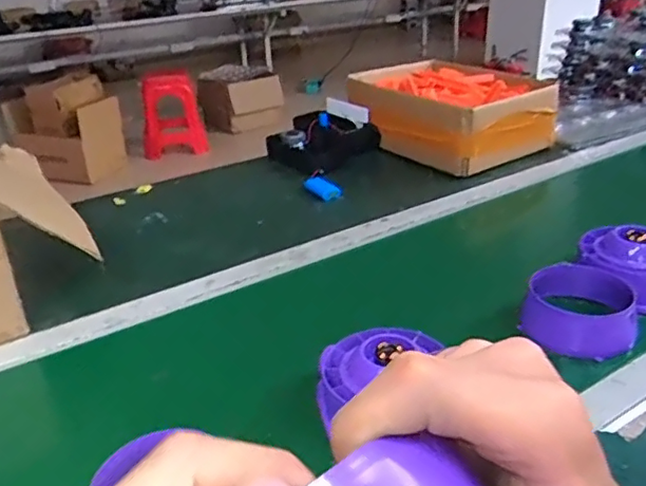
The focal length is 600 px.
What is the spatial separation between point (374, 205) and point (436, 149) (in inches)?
6.19

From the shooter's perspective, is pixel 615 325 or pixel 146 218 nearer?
pixel 615 325

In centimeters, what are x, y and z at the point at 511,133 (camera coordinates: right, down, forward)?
(33.3, -19.3, 106.5)

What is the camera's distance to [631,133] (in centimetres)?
121.3

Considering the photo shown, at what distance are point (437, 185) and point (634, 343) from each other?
0.511 metres

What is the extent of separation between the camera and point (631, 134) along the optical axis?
3.973 ft

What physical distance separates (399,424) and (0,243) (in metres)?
0.637

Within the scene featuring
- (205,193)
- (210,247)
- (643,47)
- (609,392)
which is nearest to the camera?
(609,392)

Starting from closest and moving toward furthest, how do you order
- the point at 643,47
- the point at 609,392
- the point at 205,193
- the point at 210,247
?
1. the point at 609,392
2. the point at 210,247
3. the point at 205,193
4. the point at 643,47

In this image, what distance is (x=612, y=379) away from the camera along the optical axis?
0.593m

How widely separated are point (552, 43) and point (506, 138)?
2.154ft

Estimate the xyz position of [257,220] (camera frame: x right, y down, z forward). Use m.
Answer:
(-0.110, -0.038, 1.002)

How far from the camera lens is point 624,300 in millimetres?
701

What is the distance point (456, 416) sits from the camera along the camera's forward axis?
0.504 feet

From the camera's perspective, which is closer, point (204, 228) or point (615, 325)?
point (615, 325)

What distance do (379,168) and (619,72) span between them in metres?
0.682

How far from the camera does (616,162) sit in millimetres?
1155

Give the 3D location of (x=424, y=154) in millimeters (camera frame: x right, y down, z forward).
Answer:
(197, -171, 1167)

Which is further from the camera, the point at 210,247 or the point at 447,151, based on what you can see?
the point at 447,151

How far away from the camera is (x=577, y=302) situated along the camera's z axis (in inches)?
29.31

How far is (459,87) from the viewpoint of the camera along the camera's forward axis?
45.57 inches

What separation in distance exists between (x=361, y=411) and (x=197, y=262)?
810mm

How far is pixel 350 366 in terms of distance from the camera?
0.577 m
